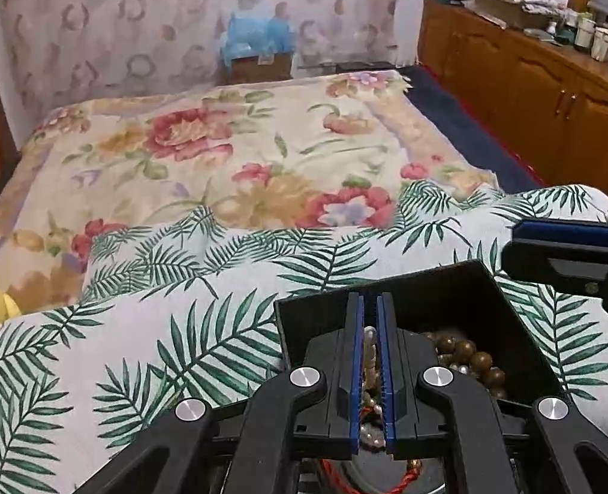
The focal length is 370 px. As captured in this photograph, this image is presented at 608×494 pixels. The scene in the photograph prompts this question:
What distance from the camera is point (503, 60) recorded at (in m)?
1.321

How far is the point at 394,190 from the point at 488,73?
1.166 metres

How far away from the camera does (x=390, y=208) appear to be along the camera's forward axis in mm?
709

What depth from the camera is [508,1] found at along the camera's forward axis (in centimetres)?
113.4

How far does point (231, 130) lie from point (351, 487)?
0.959 m

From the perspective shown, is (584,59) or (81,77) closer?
(584,59)

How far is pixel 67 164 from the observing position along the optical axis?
83.7 cm

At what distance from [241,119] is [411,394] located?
41.49 inches

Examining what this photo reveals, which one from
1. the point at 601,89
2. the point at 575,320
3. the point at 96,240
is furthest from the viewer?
the point at 601,89

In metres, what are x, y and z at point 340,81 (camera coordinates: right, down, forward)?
(0.116, -0.577, 1.200)

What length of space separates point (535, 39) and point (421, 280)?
5.176 feet

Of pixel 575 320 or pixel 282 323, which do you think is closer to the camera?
pixel 282 323

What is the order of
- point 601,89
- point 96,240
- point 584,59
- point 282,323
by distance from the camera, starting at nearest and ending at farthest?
point 282,323 → point 96,240 → point 601,89 → point 584,59

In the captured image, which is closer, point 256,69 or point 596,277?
point 596,277

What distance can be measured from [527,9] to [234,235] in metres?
1.488

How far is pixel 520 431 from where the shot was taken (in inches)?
2.44

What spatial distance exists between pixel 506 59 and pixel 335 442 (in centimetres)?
174.9

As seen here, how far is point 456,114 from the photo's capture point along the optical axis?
105.9cm

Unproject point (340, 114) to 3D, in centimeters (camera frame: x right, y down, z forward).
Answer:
(10.3, -39.7, 105.5)

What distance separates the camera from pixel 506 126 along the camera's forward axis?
4.707 ft

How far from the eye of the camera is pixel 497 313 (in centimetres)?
19.3

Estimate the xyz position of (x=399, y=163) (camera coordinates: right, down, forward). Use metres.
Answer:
(0.230, -0.201, 0.860)

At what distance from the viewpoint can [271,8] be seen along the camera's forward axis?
161.8 centimetres
